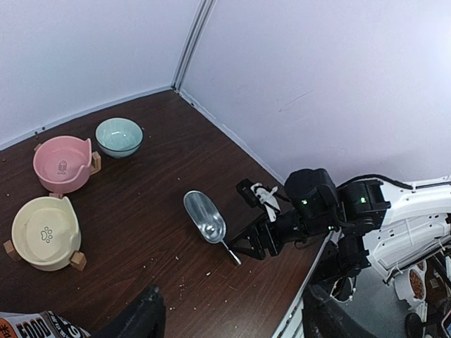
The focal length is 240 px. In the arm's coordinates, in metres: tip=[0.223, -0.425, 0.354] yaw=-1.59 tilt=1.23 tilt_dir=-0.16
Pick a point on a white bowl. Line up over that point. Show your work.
White bowl: pixel (46, 235)
Spot straight below the gripper: below the image
Error right in the image ≈ -0.227 m
Error up in the image ≈ 0.119 m
Image right, in the arm's axes = (cos(yaw), sin(yaw)) = (cos(-1.59), sin(-1.59)) = (-0.019, -1.000)
Image up, in the arm's axes = (-sin(yaw), cos(yaw)) = (1.000, -0.019)
Move = error right × image right + error up × image up = -0.227 × (-0.019, -1.000) + 0.119 × (1.000, -0.019) = (0.123, 0.225) m
New position = tip + move = (0.223, -0.425) + (0.123, 0.225) = (0.346, -0.200) m
Length of the move = √(0.123² + 0.225²) = 0.256 m
Lined up to begin with (within 0.02 m)? 0.256 ≥ 0.02, so no
